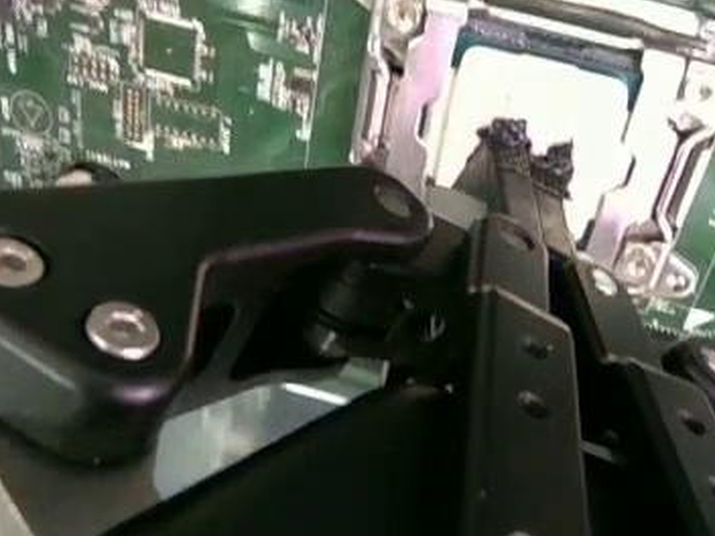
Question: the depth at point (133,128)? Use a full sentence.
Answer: Point (133,128) is at a depth of 8.7 inches.

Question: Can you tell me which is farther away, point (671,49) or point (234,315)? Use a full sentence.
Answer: When point (671,49) and point (234,315) are compared by camera distance, the farther is point (671,49).

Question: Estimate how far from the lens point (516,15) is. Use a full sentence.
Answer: Judging by eye, point (516,15) is 6.9 inches from the camera.

